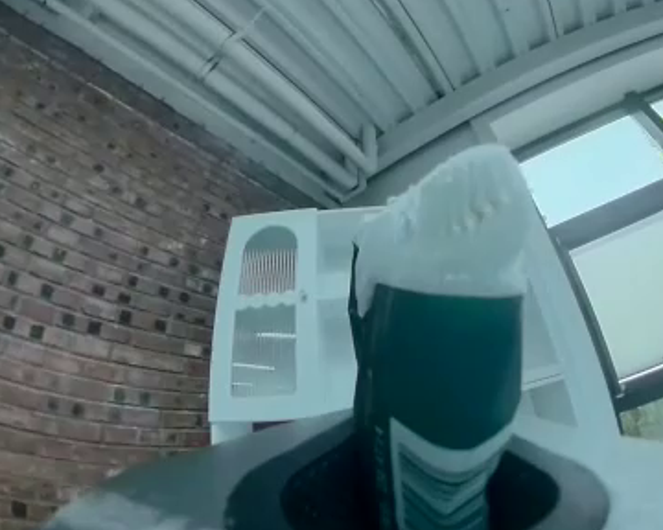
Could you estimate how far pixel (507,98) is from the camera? 120cm
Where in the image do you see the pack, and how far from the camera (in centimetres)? (444,413), 6cm
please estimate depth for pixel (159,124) 114cm
